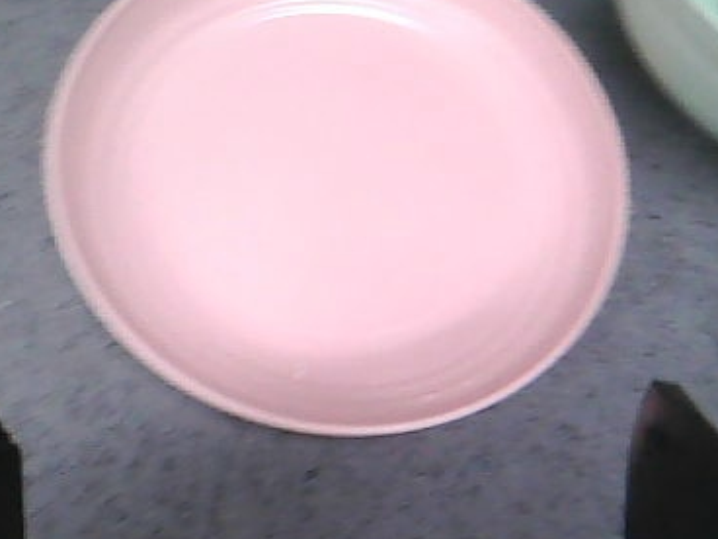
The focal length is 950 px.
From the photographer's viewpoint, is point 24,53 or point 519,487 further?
point 24,53

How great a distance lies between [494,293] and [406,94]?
86 mm

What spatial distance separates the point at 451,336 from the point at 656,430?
22.7 centimetres

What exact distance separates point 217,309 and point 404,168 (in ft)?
0.287

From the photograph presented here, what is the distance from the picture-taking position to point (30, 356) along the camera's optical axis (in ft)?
1.060

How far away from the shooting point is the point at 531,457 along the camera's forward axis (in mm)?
320

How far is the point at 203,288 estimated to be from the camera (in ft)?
1.086

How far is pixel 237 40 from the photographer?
1.201 feet

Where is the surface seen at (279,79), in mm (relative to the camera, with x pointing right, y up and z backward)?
(-30, 72, -364)

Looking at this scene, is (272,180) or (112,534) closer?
(112,534)

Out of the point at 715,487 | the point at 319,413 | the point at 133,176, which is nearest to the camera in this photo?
the point at 715,487

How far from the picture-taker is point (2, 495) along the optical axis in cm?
9.6

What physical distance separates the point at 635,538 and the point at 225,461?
222 millimetres

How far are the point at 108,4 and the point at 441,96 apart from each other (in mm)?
137

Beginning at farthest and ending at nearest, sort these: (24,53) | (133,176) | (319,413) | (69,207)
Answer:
(24,53) > (133,176) > (69,207) > (319,413)

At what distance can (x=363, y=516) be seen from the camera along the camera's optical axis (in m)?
0.309

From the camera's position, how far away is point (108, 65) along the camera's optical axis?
1.126 ft

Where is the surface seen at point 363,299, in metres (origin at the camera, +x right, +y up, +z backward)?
(0.002, -0.011, -0.334)

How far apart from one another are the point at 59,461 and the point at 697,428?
0.842 ft

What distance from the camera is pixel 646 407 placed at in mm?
106

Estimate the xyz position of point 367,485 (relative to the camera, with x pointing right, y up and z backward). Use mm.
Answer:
(3, -71, -313)

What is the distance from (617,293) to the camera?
1.132ft
